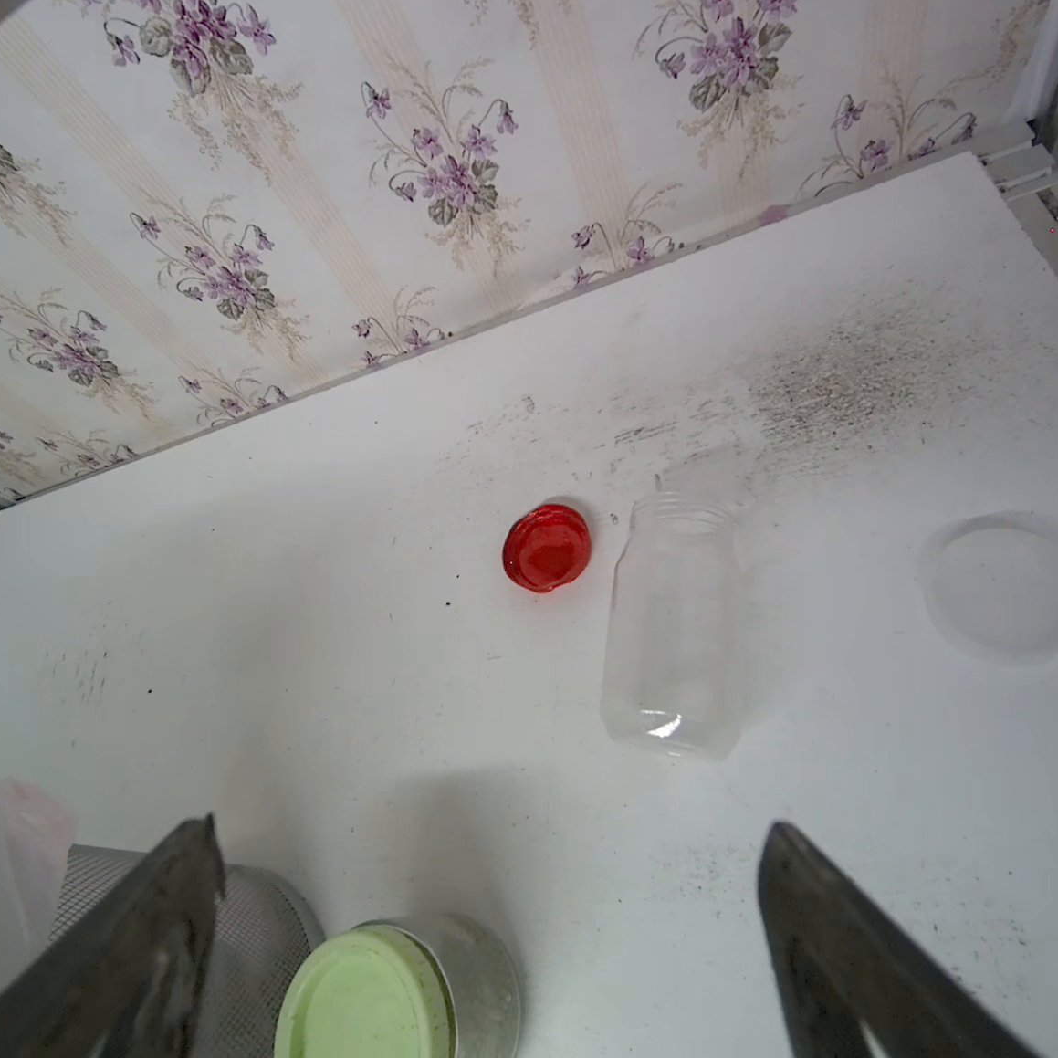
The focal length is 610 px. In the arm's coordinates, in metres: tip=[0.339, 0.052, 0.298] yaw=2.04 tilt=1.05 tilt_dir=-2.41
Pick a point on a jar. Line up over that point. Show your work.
Jar: pixel (673, 709)
Where the gripper would land: (711, 881)
Gap right in the picture ≈ -0.006 m
Gap up in the picture ≈ 0.083 m
Picture right, in the arm's axes = (cos(yaw), sin(yaw)) = (cos(2.04), sin(2.04)) = (-0.452, 0.892)
Picture up, in the arm's axes = (-sin(yaw), cos(yaw)) = (-0.892, -0.452)
Move = gap right * picture right + gap up * picture up = -0.006 * (-0.452, 0.892) + 0.083 * (-0.892, -0.452) = (-0.071, -0.043) m
Goal = tip + move = (0.339, 0.052) + (-0.071, -0.043) = (0.268, 0.009) m
Distance to move = sqrt((-0.071)^2 + (-0.043)^2) = 0.083 m
Lined up already (within 0.02 m)? 0.083 >= 0.02, so no
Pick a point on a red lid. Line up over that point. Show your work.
Red lid: pixel (545, 553)
Where the gripper would land: (711, 881)
Gap right in the picture ≈ -0.081 m
Gap up in the picture ≈ 0.192 m
Picture right, in the arm's axes = (cos(yaw), sin(yaw)) = (cos(2.04), sin(2.04)) = (-0.452, 0.892)
Picture up, in the arm's axes = (-sin(yaw), cos(yaw)) = (-0.892, -0.452)
Move = gap right * picture right + gap up * picture up = -0.081 * (-0.452, 0.892) + 0.192 * (-0.892, -0.452) = (-0.135, -0.159) m
Goal = tip + move = (0.339, 0.052) + (-0.135, -0.159) = (0.204, -0.107) m
Distance to move = sqrt((-0.135)^2 + (-0.159)^2) = 0.209 m
Lined up already (within 0.02 m)? 0.209 >= 0.02, so no
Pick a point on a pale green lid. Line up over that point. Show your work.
Pale green lid: pixel (362, 1006)
Where the gripper would land: (711, 881)
Gap right in the picture ≈ -0.144 m
Gap up in the picture ≈ -0.047 m
Picture right, in the arm's axes = (cos(yaw), sin(yaw)) = (cos(2.04), sin(2.04)) = (-0.452, 0.892)
Picture up, in the arm's axes = (-sin(yaw), cos(yaw)) = (-0.892, -0.452)
Move = gap right * picture right + gap up * picture up = -0.144 * (-0.452, 0.892) + (-0.047) * (-0.892, -0.452) = (0.107, -0.107) m
Goal = tip + move = (0.339, 0.052) + (0.107, -0.107) = (0.446, -0.055) m
Distance to move = sqrt(0.107^2 + (-0.107)^2) = 0.151 m
Lined up already (within 0.02 m)? 0.151 >= 0.02, so no
